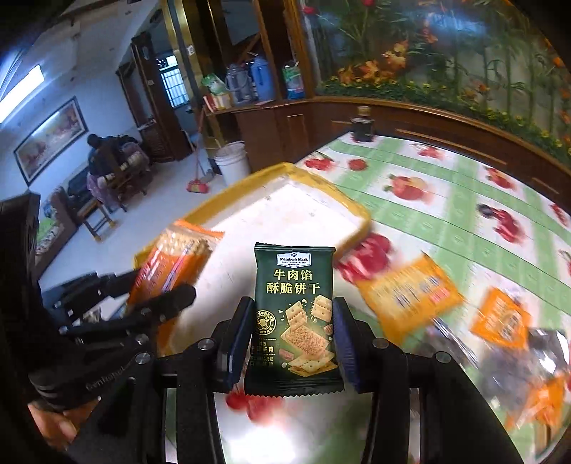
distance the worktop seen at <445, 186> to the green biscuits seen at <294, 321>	39 cm
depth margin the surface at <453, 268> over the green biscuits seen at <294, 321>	11 cm
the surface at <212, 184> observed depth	214 cm
